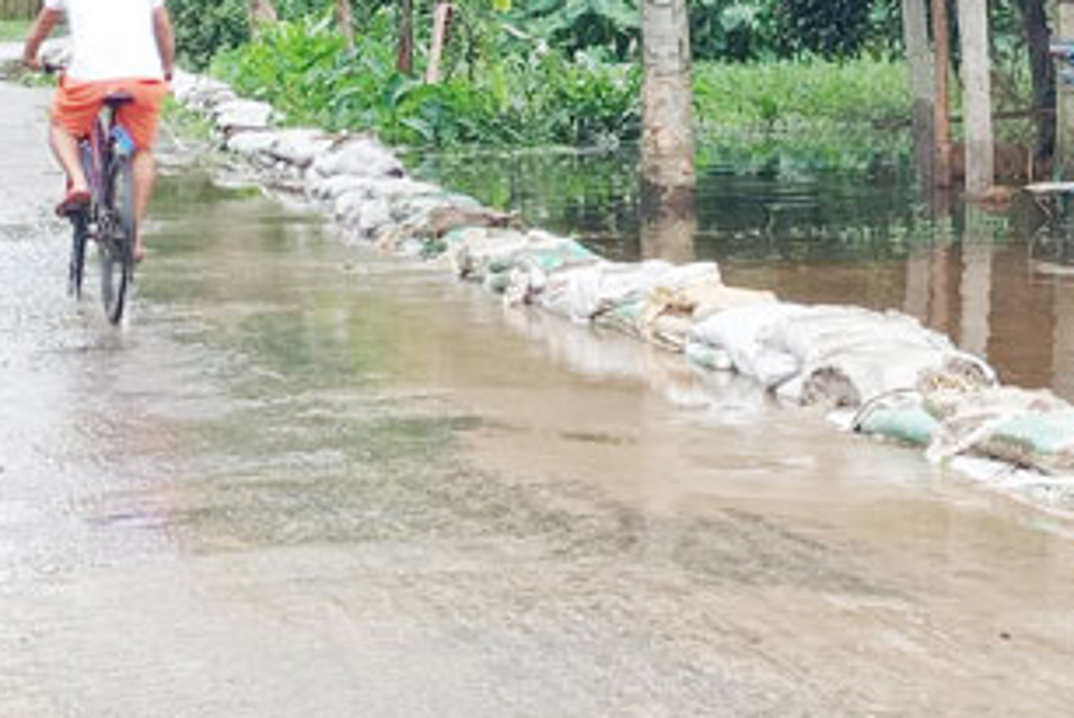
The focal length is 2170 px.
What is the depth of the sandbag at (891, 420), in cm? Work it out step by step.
Endpoints: (860, 409), (938, 429)
Real size ≈ 25.2 cm
Apparent size = √((938 - 860)² + (429 - 409)²) = 81 px
Distance from the camera = focal length × real size / apparent size = 2170 × 25.2 / 81 = 675.1 cm
